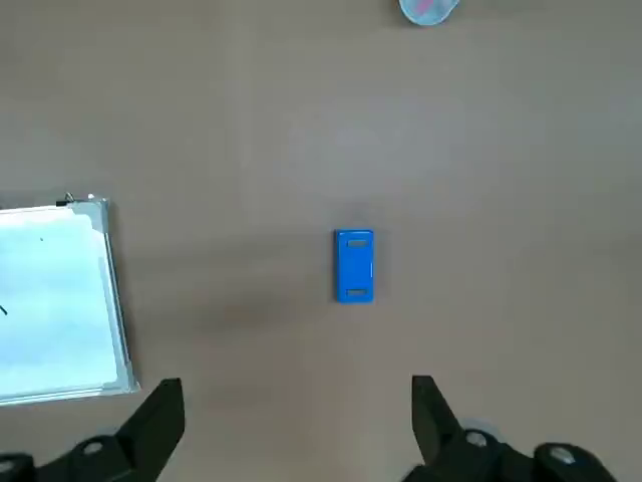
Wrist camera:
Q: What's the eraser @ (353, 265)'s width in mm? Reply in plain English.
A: The real width of the eraser @ (353, 265) is roughly 59 mm.
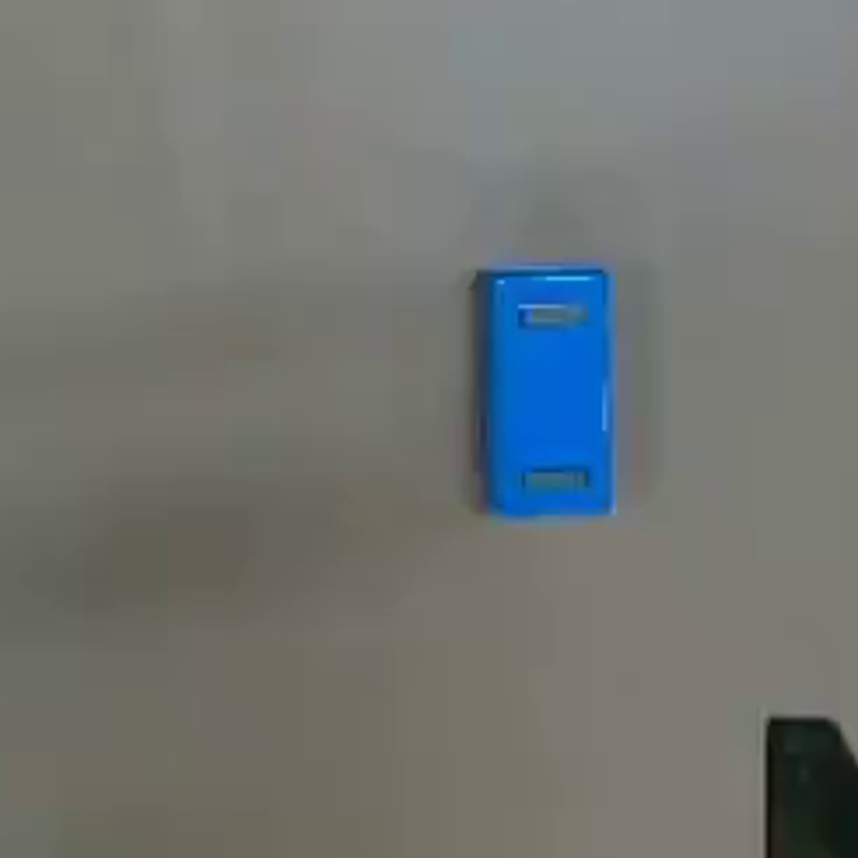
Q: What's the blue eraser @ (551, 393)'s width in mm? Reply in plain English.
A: The real width of the blue eraser @ (551, 393) is roughly 59 mm.
